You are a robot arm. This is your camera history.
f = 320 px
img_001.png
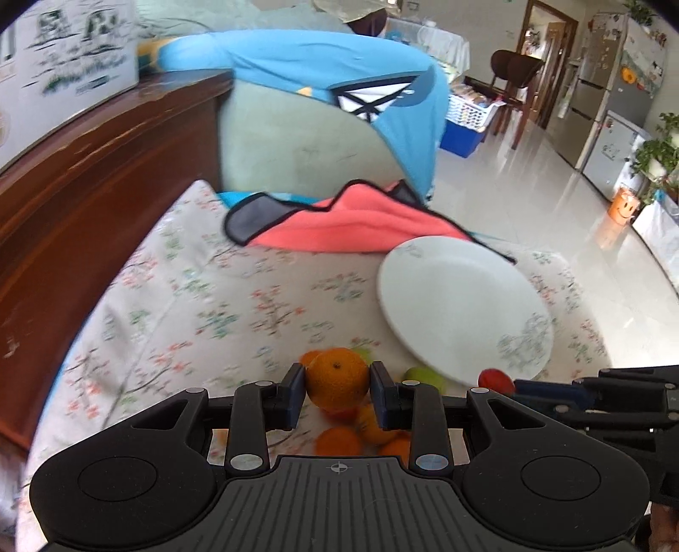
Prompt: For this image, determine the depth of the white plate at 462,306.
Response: 0.316 m

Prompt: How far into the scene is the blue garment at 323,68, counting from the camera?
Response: 0.319 m

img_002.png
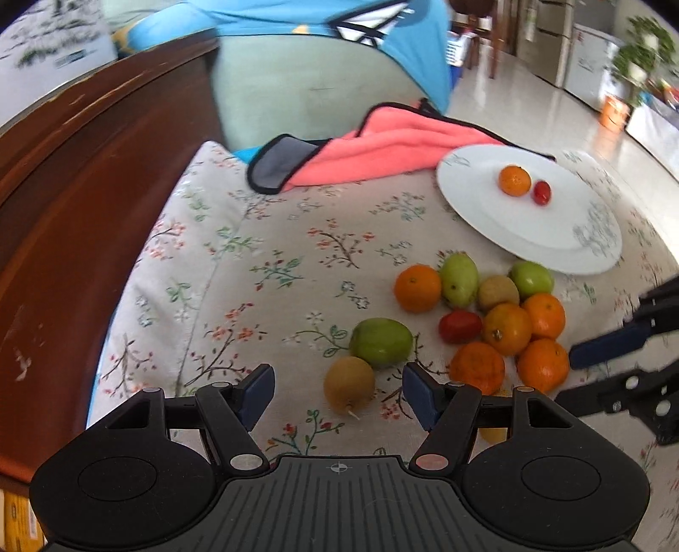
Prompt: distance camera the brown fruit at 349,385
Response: 0.153 m

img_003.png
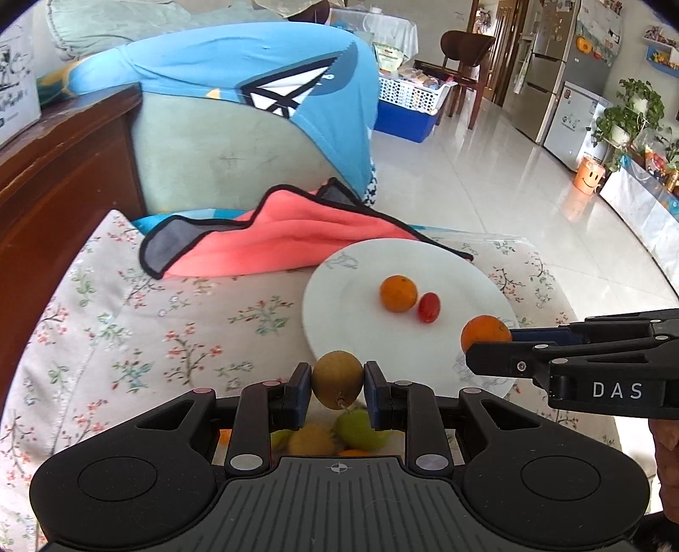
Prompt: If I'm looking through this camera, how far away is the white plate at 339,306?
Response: 0.276 m

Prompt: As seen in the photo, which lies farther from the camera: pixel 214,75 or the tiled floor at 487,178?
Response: The tiled floor at 487,178

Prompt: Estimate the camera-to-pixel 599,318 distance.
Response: 0.145 m

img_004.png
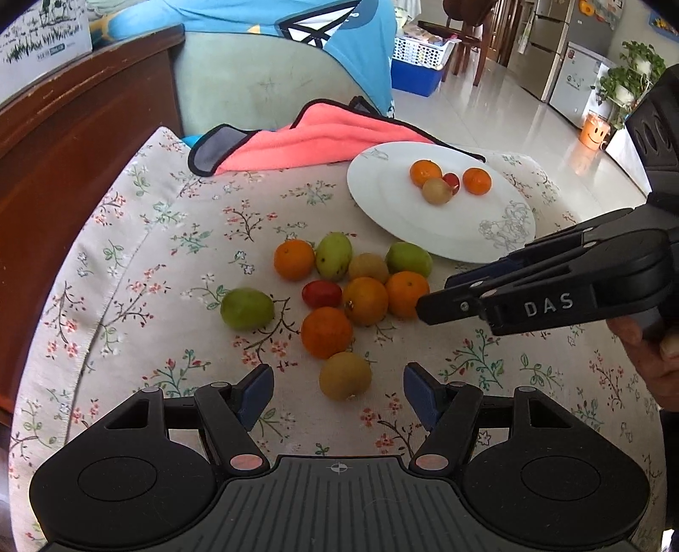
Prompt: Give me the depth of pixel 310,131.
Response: 0.324 m

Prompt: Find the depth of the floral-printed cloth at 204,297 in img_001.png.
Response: 0.288 m

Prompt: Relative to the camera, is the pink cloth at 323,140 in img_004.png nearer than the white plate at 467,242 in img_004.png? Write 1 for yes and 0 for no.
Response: 0

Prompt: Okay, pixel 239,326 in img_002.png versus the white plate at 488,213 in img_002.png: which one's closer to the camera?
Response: Pixel 239,326 in img_002.png

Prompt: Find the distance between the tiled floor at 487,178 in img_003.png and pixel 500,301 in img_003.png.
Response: 1.366 m

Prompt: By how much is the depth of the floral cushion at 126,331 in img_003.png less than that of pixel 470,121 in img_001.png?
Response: 1.178 m

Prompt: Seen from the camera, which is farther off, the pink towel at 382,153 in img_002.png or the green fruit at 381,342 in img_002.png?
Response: The pink towel

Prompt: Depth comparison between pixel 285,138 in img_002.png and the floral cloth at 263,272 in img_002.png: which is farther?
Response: Pixel 285,138 in img_002.png

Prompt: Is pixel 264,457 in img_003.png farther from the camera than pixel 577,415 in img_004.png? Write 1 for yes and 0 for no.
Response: 0

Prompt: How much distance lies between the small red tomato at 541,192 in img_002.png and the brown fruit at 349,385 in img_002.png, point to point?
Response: 0.260 m

